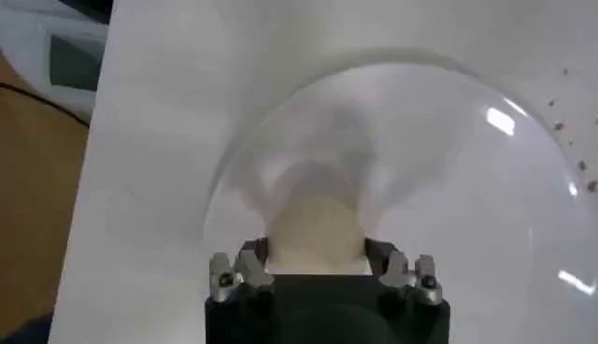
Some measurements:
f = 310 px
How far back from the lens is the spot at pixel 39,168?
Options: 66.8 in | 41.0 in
41.0 in
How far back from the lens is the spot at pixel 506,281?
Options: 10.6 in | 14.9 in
10.6 in
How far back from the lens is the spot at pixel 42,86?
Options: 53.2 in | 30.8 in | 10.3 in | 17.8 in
30.8 in
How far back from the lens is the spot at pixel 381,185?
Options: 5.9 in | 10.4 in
10.4 in
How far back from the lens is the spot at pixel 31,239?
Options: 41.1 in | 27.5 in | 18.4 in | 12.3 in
41.1 in
